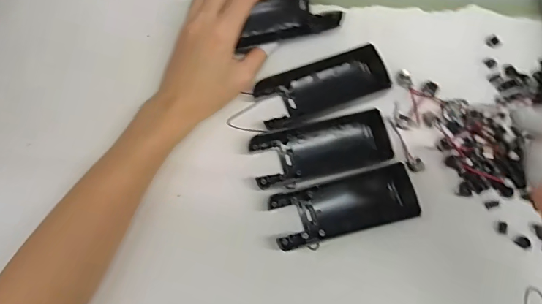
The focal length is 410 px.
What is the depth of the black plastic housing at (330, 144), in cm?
33.1
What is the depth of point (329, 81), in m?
0.335
